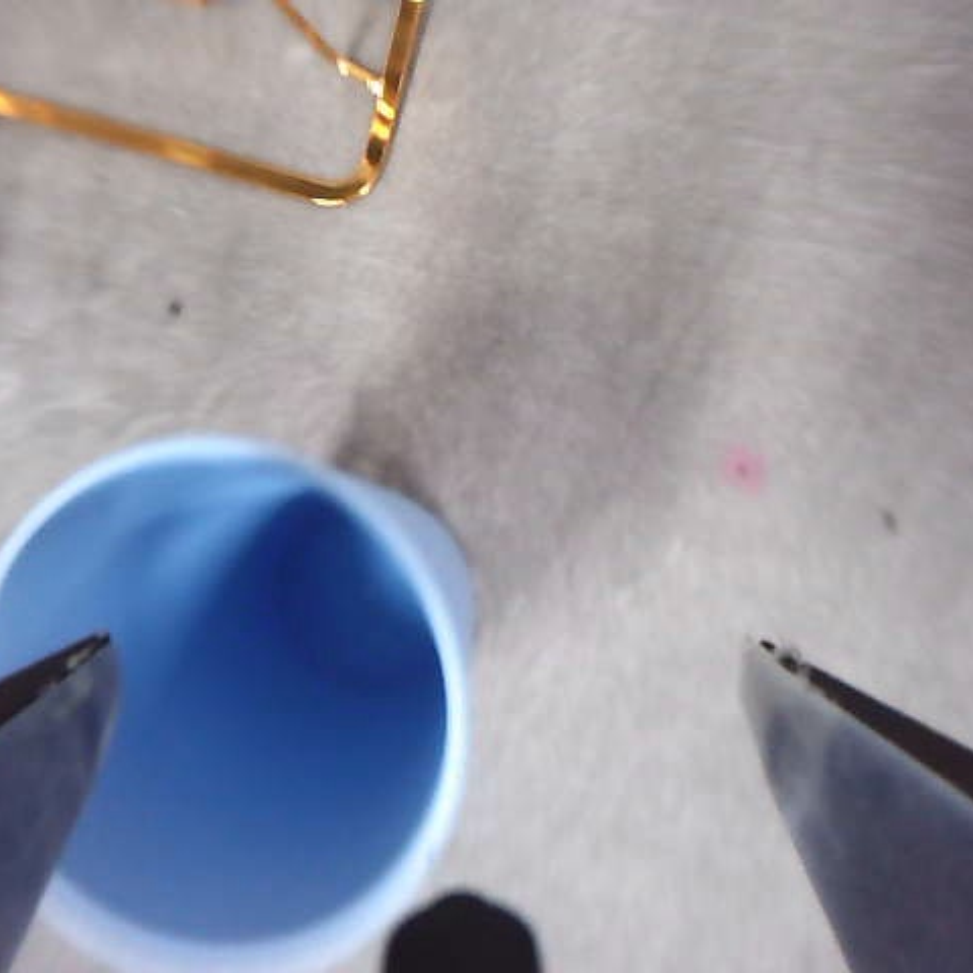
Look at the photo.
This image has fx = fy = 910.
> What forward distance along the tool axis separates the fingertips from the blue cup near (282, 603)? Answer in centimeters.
11.9
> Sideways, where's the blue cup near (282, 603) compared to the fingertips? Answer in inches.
left by 1.8
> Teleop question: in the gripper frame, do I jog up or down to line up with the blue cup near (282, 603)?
down
